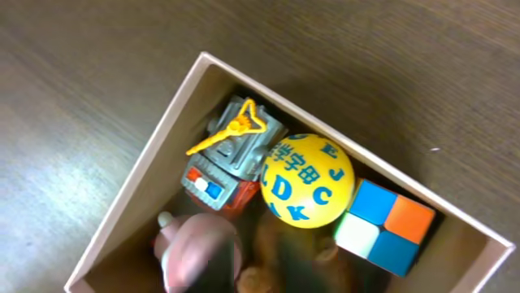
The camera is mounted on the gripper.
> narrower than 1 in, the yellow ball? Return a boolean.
false
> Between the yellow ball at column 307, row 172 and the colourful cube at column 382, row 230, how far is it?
That's roughly 2.6 in.
